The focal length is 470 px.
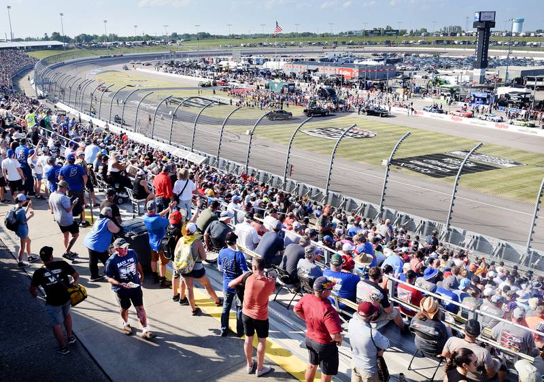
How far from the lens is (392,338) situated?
6953mm

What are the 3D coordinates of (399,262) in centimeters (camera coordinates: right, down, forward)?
(241, 136, 891)

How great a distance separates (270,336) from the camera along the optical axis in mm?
7184

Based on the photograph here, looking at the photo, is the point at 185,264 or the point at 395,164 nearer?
the point at 185,264

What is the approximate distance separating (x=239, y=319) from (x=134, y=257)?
5.88 feet

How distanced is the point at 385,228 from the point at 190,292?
8.84 meters

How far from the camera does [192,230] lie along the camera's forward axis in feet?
23.5

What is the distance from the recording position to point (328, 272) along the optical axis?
6824mm

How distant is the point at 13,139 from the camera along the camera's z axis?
1571 centimetres

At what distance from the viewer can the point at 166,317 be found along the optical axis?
7.64m

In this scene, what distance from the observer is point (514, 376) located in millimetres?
5961

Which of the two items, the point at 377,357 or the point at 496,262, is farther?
the point at 496,262

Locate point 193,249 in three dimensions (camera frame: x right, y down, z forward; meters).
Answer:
(-1.21, 0.89, 7.22)

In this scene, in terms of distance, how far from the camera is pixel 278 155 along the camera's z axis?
104 ft

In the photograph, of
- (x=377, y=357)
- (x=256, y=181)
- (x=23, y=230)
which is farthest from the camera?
(x=256, y=181)

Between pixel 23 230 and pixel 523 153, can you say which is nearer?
pixel 23 230

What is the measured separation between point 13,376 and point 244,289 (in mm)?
3227

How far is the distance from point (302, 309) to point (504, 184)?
2397cm

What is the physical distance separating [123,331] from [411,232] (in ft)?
42.7

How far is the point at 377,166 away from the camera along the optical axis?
29953 millimetres

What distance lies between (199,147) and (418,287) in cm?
2835

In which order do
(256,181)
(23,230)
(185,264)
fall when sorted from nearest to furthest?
(185,264) < (23,230) < (256,181)

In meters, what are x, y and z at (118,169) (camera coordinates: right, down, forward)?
(-4.00, -0.56, 12.26)
